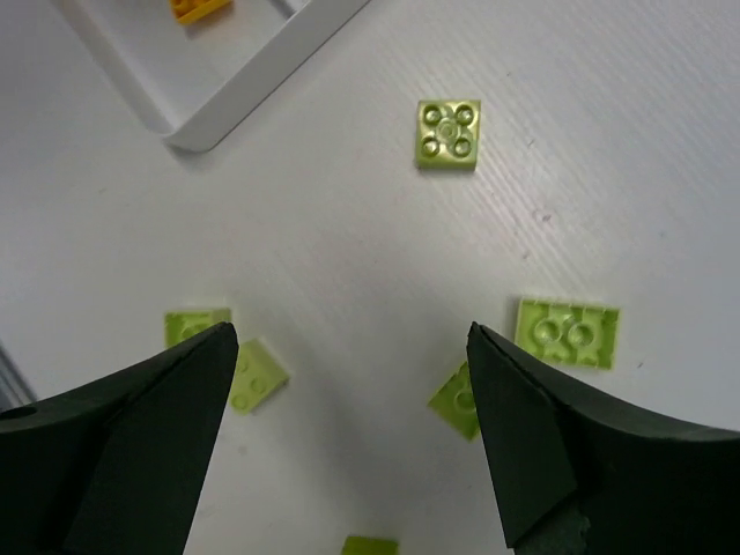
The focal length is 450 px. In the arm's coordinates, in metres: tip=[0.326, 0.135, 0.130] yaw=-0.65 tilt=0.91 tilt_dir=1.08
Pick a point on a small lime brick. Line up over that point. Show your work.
Small lime brick: pixel (559, 332)
Where the gripper would land: (398, 314)
Gap right in the picture ~ 0.083 m
Gap up in the picture ~ -0.006 m
Picture right, in the arm's axes = (cos(yaw), sin(yaw)) = (cos(-0.65), sin(-0.65)) = (0.796, -0.605)
Picture up, in the arm's axes = (-sin(yaw), cos(yaw)) = (0.605, 0.796)
Move = gap right * picture right + gap up * picture up = 0.083 * (0.796, -0.605) + (-0.006) * (0.605, 0.796) = (0.062, -0.055) m
Target = tip + move = (0.326, 0.135) + (0.062, -0.055) = (0.388, 0.080) m
Length of the move = sqrt(0.062**2 + (-0.055)**2) = 0.083 m
Lined up before the move (within 0.02 m)? 0.083 >= 0.02, so no
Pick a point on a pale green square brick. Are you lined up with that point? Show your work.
Pale green square brick: pixel (183, 324)
Where the gripper would land: (398, 314)
Gap right in the picture ~ -0.125 m
Gap up in the picture ~ -0.007 m
Picture right, in the arm's axes = (cos(yaw), sin(yaw)) = (cos(-0.65), sin(-0.65)) = (0.796, -0.605)
Picture up, in the arm's axes = (-sin(yaw), cos(yaw)) = (0.605, 0.796)
Move = gap right * picture right + gap up * picture up = -0.125 * (0.796, -0.605) + (-0.007) * (0.605, 0.796) = (-0.104, 0.070) m
Target = tip + move = (0.326, 0.135) + (-0.104, 0.070) = (0.222, 0.205) m
Length of the move = sqrt((-0.104)**2 + 0.070**2) = 0.125 m
Lined up (within 0.02 m)? 0.125 >= 0.02, so no
